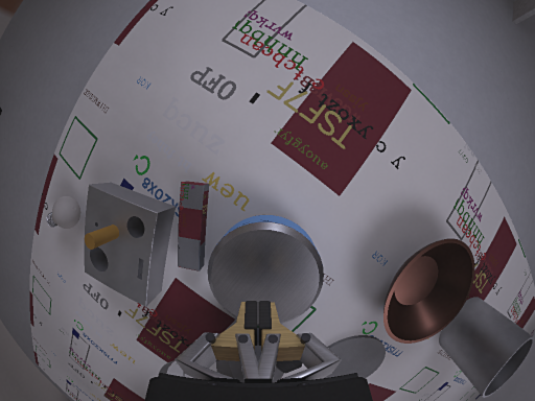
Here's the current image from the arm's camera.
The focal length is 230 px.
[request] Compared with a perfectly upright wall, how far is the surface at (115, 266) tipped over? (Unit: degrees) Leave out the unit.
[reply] 90
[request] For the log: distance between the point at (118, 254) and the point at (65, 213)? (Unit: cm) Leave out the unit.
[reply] 8
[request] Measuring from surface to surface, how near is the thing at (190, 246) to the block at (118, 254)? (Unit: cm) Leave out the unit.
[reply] 1
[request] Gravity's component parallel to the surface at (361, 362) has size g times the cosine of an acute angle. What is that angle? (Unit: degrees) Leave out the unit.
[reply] 90
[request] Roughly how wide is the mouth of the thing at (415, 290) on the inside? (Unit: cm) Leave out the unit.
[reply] 10
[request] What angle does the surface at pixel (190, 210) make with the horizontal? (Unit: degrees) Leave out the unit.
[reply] 0
